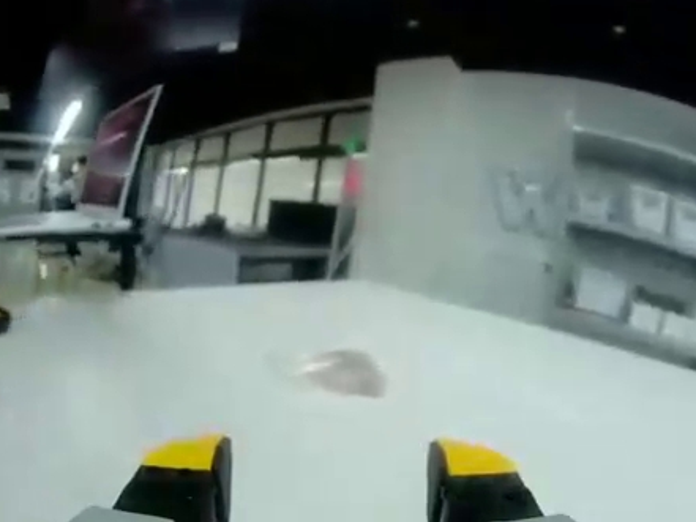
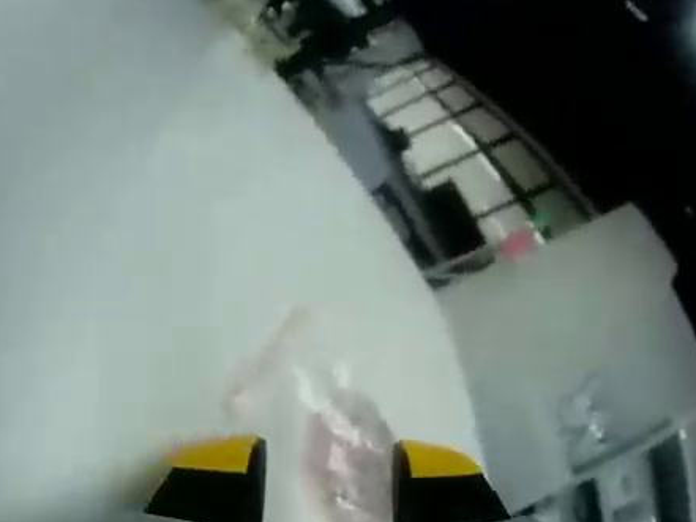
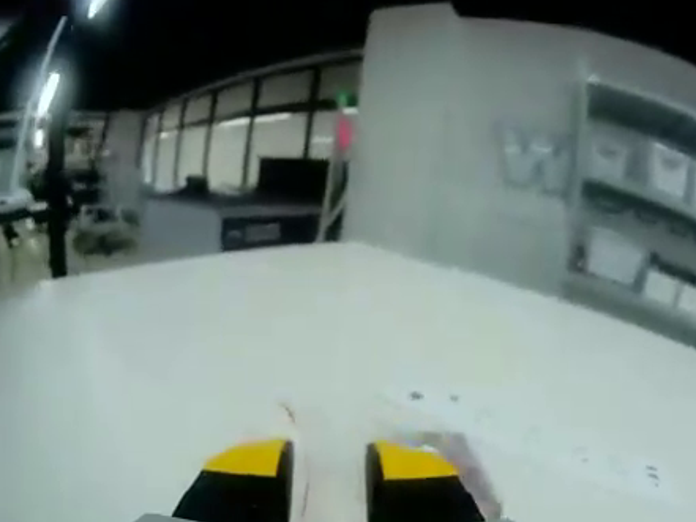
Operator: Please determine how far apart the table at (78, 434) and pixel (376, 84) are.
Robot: That's roughly 3.14 m.
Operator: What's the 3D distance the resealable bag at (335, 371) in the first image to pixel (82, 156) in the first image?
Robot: Approximately 5.14 m.
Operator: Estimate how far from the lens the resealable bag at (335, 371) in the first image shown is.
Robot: 0.36 m, roughly.
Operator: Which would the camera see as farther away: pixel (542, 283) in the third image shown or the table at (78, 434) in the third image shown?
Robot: Pixel (542, 283) in the third image shown sits farther back.
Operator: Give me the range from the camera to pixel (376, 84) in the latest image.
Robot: The camera is 2.73 m from pixel (376, 84) in the latest image.
